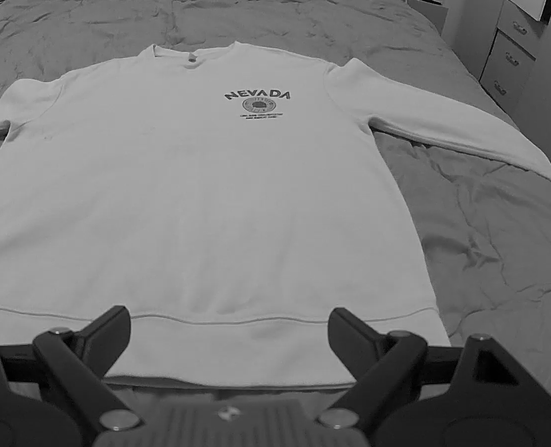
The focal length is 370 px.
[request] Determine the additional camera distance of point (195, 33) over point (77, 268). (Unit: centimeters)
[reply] Roughly 43.2 cm
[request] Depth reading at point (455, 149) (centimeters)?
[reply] Roughly 50.2 cm
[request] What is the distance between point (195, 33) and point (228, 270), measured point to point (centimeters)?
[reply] Roughly 62.5 cm
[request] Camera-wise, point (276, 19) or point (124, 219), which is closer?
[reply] Point (124, 219)
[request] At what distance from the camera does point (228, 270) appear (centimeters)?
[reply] Roughly 30.1 cm
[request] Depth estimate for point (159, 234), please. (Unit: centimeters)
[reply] Roughly 32.4 cm
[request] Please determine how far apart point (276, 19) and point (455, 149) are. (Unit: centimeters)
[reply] Roughly 54.6 cm
